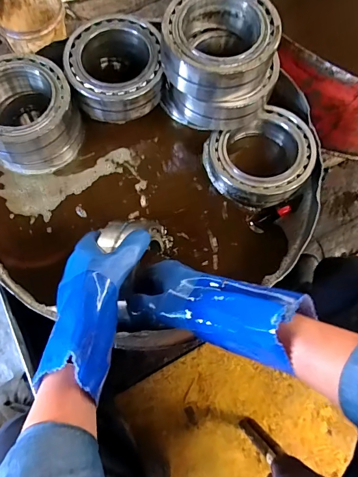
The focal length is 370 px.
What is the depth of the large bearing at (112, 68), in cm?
59.8
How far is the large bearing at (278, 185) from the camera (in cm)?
58.9
